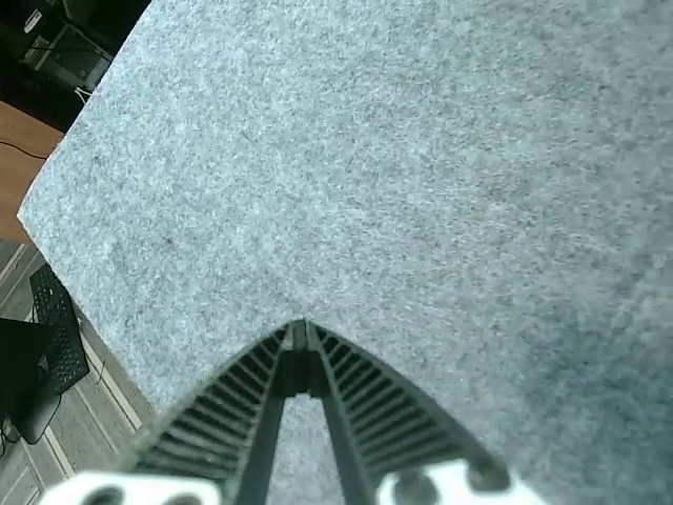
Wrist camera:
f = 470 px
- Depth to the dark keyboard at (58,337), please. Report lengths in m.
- About 1.451 metres
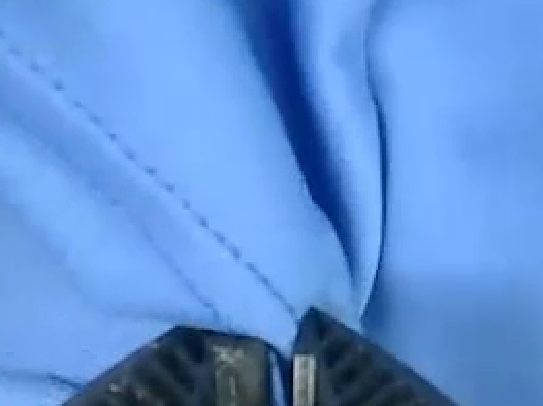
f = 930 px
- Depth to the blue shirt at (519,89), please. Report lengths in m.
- About 0.133 metres
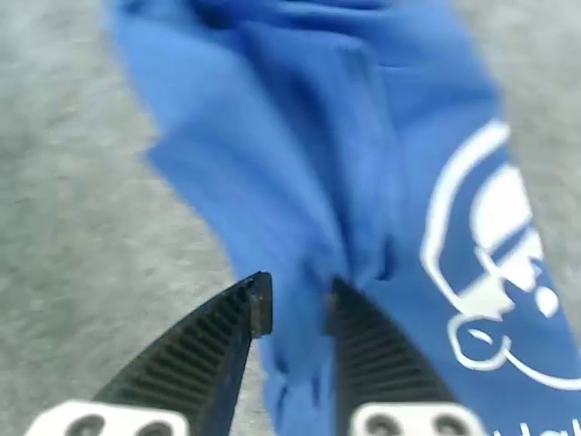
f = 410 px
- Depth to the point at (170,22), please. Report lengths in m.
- About 0.134 metres
